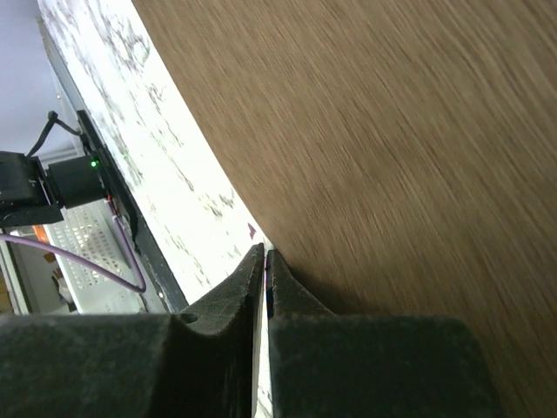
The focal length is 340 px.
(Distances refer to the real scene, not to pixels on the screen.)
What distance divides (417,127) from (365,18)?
28mm

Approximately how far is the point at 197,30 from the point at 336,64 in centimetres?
7.9

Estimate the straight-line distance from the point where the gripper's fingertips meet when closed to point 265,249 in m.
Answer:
0.011

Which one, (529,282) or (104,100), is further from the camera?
(104,100)

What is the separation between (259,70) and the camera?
0.125 m

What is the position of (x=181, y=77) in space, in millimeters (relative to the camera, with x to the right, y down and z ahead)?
(-51, -68, 172)

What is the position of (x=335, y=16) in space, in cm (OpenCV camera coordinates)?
(1.4, -5.0, 8.6)

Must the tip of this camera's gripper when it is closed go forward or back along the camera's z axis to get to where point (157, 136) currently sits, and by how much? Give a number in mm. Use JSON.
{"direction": "forward", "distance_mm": 85}

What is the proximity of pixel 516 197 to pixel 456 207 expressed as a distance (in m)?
0.013

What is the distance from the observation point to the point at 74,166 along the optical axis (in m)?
0.441

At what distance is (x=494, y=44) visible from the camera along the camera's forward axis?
6.2 centimetres

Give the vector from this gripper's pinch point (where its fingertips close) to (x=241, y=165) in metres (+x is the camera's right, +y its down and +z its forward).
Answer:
(-0.012, -0.040, 0.008)

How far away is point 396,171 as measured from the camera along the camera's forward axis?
9.0cm

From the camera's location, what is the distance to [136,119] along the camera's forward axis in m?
0.266

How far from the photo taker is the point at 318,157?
4.48 inches

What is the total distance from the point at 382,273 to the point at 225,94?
0.098 m

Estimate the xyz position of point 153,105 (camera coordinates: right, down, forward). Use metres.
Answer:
(-0.083, -0.069, 0.220)

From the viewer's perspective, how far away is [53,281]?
84.04 inches

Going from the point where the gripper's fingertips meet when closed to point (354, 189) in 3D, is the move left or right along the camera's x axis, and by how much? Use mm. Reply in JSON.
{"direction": "right", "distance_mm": 28}

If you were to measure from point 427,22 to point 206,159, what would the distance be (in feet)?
0.432

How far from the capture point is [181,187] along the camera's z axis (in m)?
0.232

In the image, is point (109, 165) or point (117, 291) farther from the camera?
point (117, 291)

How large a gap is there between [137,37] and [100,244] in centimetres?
57.5

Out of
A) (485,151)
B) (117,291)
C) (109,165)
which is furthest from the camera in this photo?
(117,291)

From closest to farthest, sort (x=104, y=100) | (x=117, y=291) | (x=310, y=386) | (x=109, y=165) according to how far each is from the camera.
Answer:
(x=310, y=386), (x=104, y=100), (x=109, y=165), (x=117, y=291)

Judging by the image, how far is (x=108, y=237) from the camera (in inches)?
27.07

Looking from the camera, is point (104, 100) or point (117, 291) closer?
point (104, 100)
